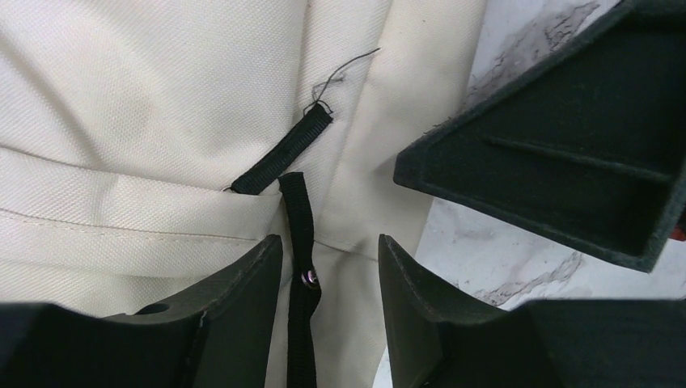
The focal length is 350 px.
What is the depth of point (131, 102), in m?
0.116
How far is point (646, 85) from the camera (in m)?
0.089
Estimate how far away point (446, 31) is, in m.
0.142
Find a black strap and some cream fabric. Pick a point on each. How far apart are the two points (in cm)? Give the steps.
Black strap: at (273, 165), depth ≈ 13.3 cm
Cream fabric: at (155, 90), depth ≈ 11.6 cm
Offset in the image plane ≈ 4.3 cm
Depth offset = 13.3 - 11.6 = 1.7 cm
Total distance = √(offset in the image plane² + depth offset²) = √(4.3² + 1.7²) = 4.6 cm
